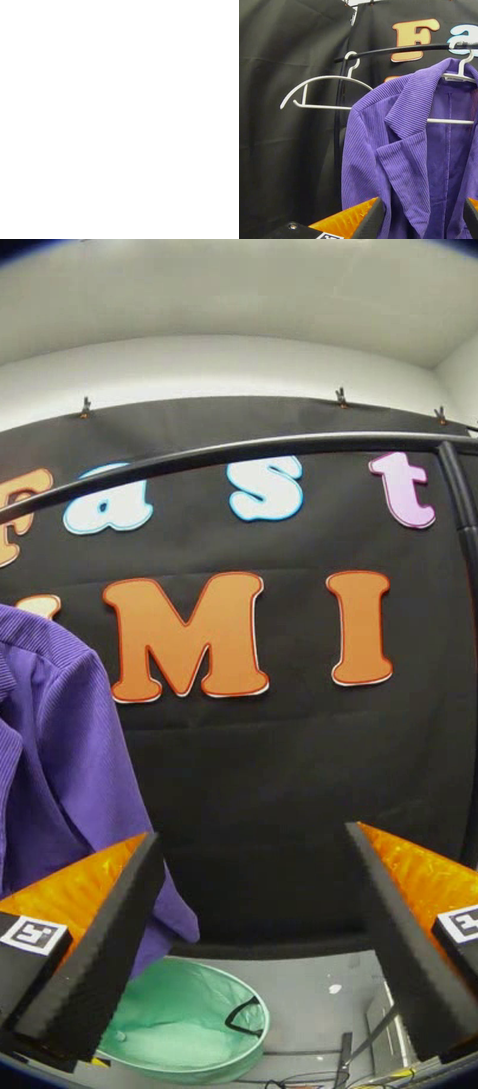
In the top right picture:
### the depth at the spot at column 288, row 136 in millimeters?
826 millimetres

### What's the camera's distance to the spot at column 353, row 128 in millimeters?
261 millimetres

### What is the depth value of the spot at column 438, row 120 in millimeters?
292 millimetres

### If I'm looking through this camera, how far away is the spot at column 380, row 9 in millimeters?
943 millimetres

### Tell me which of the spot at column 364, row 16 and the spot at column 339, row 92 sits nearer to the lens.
the spot at column 339, row 92

